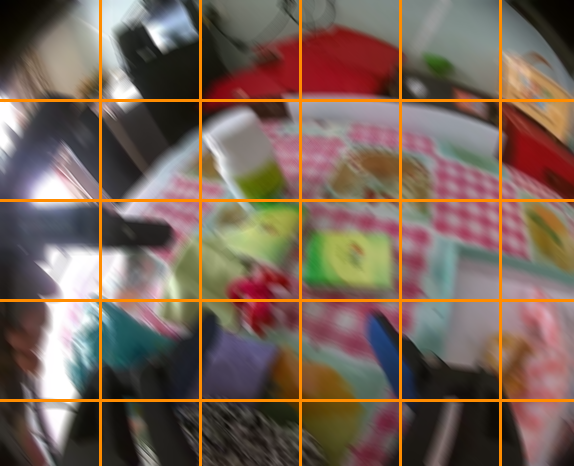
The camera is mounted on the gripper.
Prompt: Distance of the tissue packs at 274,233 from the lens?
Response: 18.2 cm

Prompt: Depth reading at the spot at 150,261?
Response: 23.6 cm

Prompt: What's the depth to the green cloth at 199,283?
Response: 18.2 cm

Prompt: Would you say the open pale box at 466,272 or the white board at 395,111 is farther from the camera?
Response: The white board

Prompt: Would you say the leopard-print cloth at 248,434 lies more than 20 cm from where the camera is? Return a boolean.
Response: False

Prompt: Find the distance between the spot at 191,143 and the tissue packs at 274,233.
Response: 36.7 cm

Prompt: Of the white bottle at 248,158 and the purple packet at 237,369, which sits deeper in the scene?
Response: The white bottle

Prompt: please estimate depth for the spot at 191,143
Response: 39.8 cm

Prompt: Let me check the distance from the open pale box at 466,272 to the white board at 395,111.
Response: 28.3 cm

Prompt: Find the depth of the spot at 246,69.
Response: 57.2 cm

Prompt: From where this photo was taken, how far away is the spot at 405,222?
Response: 18.3 cm

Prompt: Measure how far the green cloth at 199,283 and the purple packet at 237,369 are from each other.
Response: 8.4 cm

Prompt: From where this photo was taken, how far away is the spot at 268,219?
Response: 19.3 cm

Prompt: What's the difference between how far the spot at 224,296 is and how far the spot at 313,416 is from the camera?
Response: 6.2 cm

